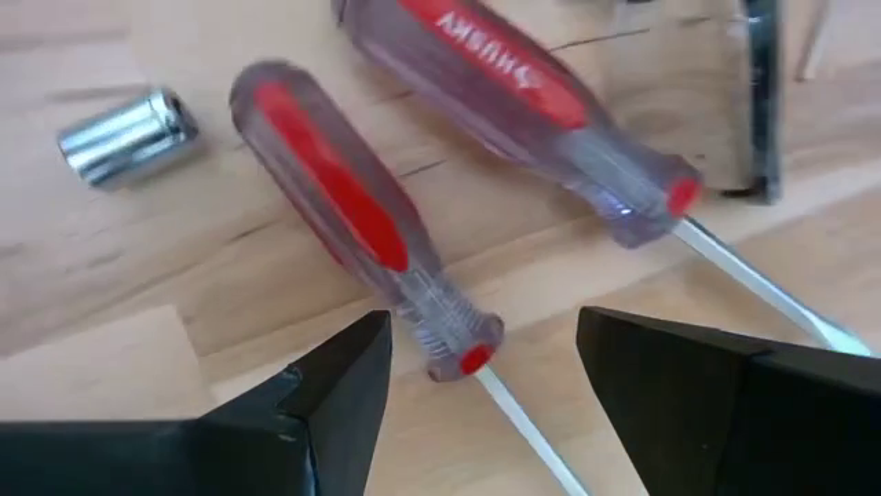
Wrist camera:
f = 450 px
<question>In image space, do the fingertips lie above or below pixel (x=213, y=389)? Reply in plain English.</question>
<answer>In the picture, the fingertips are above pixel (x=213, y=389).</answer>
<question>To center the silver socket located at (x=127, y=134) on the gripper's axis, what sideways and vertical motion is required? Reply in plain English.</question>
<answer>The in-plane displacement from the gripper axis to the silver socket located at (x=127, y=134) amounts to 8.3 cm left and 4.6 cm up.</answer>
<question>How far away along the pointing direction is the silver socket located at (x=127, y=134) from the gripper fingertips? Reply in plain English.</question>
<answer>The axial distance from the jaws to the silver socket located at (x=127, y=134) is 0.8 cm.</answer>
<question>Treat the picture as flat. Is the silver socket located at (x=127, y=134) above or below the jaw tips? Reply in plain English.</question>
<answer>The silver socket located at (x=127, y=134) appears above the jaw tips in the picture.</answer>
